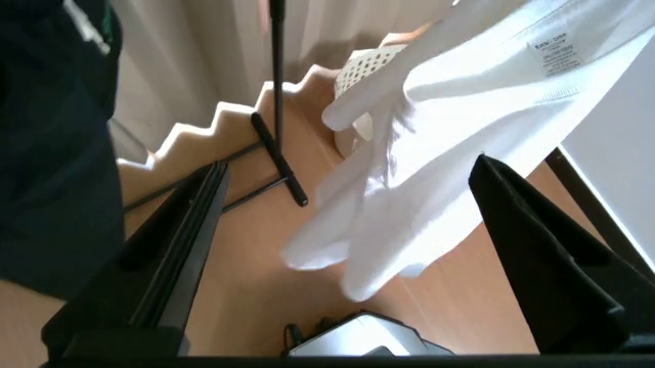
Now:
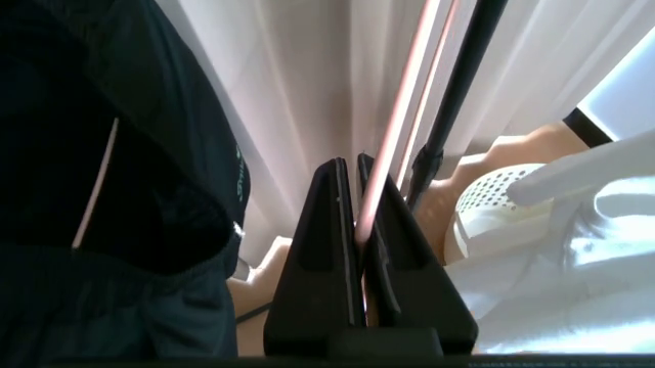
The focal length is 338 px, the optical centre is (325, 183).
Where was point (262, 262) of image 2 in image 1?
[161, 148]
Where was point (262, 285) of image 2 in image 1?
[163, 173]
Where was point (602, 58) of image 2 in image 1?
out of view
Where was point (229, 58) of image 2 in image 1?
out of view
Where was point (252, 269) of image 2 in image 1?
[150, 153]
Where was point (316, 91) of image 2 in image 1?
out of view
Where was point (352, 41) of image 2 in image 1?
out of view
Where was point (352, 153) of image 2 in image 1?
[237, 23]
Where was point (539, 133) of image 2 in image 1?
[423, 30]
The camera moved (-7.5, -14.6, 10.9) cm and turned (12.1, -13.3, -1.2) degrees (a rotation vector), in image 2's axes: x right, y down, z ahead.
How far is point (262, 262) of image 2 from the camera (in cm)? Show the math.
Same point in image 1: (161, 148)
Lens distortion: small
Without the rotation = (161, 148) rotated by (-12.1, 13.3, 1.2) degrees = (250, 218)
Parallax in y = 218 - 262 = -44 px
Pixels from centre = 218 - 183 = 35 px
Depth = (focal length × move down - pixels from centre × move ahead) / parallax = (338 × (-14.6) - 35 × 10.9) / (-44) = (-4934.8 - 381.5) / (-44) = -5316.3 / (-44) = 120.8 cm
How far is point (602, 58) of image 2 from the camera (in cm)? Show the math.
Same point in image 1: out of view, so can't triangulate
Estimated depth ≈ 105.0 cm
